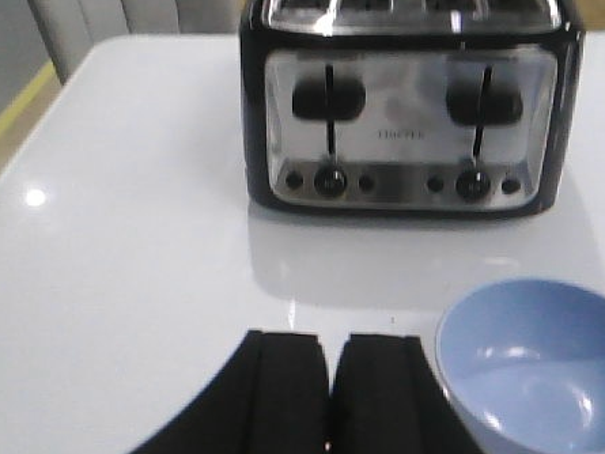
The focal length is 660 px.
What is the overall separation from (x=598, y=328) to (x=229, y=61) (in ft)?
1.810

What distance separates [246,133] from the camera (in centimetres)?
52.8

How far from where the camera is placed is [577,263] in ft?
1.687

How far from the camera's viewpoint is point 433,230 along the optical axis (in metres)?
0.554

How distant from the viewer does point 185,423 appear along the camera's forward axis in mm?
87

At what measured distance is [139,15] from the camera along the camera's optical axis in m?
1.550

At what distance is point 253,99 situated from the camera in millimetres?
503

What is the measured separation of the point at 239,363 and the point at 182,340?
1.265ft

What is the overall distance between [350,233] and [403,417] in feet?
1.536

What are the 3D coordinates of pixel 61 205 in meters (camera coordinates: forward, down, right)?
(0.605, -0.019, -0.213)

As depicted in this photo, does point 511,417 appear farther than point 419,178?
No

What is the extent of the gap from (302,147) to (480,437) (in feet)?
0.852

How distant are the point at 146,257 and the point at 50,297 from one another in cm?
7.6

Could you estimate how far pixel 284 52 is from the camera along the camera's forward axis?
0.475 meters

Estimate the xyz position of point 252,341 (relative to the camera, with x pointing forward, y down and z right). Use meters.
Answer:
(0.111, 0.019, -0.008)

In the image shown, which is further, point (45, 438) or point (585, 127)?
point (585, 127)

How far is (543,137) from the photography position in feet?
1.625

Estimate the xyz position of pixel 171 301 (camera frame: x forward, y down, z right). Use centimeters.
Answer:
(50.8, 5.6, -9.8)

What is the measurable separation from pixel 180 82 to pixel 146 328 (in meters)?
0.379

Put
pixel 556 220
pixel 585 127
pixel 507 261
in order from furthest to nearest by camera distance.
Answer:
pixel 585 127
pixel 556 220
pixel 507 261

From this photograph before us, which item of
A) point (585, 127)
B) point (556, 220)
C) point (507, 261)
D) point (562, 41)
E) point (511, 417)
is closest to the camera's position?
point (511, 417)

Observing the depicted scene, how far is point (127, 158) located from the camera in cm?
65.8

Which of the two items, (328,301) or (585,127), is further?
(585,127)
